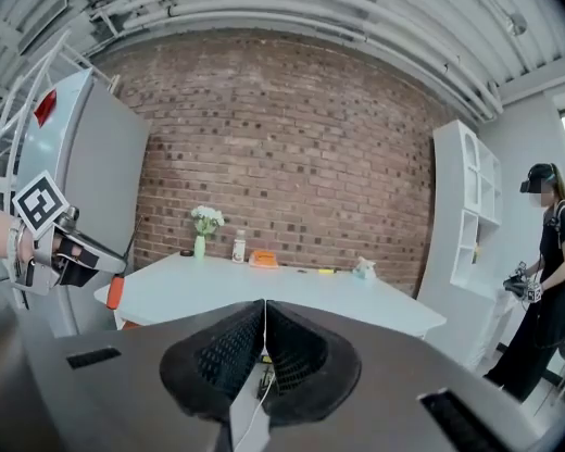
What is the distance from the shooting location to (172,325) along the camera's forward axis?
0.214 feet

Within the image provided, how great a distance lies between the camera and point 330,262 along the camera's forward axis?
1.02 m

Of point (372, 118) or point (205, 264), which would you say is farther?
point (372, 118)

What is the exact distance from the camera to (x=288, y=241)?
38.41 inches

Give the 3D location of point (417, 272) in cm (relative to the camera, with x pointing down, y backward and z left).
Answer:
(37.7, -113.0, -111.1)

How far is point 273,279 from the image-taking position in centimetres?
73.0

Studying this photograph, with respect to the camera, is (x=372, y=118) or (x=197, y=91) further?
(x=372, y=118)

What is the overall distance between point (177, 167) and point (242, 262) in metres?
0.70

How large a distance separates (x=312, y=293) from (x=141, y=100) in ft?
5.44

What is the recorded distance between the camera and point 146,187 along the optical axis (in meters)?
0.84

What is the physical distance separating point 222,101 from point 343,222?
3.596 feet

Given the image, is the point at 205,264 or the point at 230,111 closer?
the point at 205,264

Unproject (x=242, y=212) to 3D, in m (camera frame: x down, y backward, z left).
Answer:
(-0.079, -0.929, 0.229)

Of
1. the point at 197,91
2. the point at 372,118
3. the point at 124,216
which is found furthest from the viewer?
the point at 372,118

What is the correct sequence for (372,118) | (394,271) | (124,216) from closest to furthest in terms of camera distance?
(124,216), (372,118), (394,271)

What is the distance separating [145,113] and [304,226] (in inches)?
53.59

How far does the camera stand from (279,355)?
89mm

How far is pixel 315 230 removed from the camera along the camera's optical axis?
3.253ft

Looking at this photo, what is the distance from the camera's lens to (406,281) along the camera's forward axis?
44.13 inches

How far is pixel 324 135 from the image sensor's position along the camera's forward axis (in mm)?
952

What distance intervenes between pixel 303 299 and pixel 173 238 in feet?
2.73

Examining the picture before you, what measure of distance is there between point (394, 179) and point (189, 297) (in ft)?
4.47

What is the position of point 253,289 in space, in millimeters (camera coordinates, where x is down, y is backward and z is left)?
(248, -608, 109)
